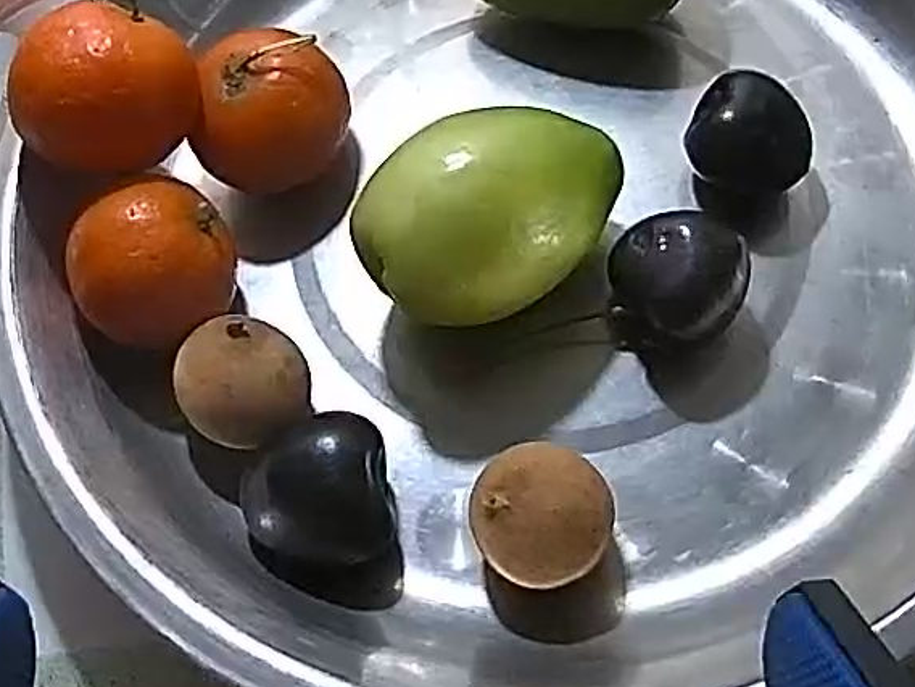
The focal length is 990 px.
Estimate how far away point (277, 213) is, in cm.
22.2
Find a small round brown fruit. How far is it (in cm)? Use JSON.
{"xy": [535, 503], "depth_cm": 16.3}
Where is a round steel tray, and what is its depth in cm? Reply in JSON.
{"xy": [893, 408], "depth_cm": 17.6}
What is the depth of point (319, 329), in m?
0.21
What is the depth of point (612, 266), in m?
0.19
